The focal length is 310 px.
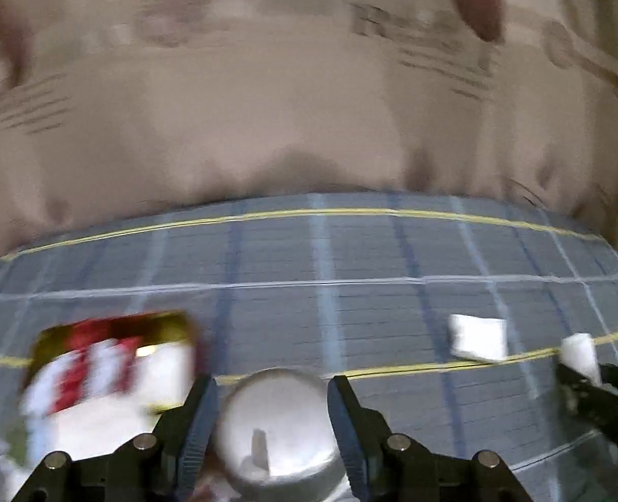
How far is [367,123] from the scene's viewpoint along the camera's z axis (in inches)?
14.35

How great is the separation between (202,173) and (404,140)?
0.877ft

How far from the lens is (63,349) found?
231mm

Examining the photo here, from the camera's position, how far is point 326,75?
1.053 ft

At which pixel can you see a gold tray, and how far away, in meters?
(109,353), 0.200 meters

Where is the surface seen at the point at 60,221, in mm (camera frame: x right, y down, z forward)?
(-405, -67, 395)

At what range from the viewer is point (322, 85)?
328 millimetres

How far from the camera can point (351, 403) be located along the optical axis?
93 millimetres

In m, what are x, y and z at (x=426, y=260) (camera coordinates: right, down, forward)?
(0.140, 0.008, 0.354)

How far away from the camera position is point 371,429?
3.10 inches

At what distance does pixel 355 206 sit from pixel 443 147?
15.4 cm

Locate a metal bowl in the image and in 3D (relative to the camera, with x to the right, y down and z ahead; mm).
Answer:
(277, 444), at (-18, 121, 167)

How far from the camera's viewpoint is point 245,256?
1.155 feet

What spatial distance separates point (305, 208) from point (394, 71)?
21.3 cm

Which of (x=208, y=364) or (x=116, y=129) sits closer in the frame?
(x=208, y=364)

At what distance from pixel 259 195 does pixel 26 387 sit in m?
0.358

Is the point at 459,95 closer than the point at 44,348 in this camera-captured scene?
No

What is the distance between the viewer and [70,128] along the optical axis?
11.61 inches

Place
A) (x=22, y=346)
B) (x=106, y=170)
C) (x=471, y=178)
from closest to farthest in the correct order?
(x=22, y=346) → (x=106, y=170) → (x=471, y=178)
